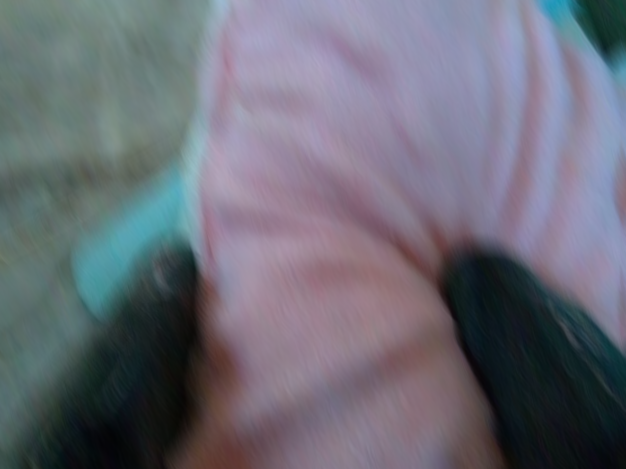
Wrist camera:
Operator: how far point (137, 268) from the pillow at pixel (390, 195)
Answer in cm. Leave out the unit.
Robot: 4.9
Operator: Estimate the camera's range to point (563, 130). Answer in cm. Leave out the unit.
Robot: 10.7
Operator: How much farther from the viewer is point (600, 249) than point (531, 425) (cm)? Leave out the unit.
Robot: 3.3
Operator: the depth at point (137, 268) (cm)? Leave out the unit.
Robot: 8.1
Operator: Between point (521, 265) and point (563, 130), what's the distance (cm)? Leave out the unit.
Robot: 4.5
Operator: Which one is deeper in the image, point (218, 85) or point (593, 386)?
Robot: point (218, 85)
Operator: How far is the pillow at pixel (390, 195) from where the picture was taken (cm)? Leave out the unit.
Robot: 8.8
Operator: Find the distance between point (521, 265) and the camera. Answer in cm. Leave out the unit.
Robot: 8.2
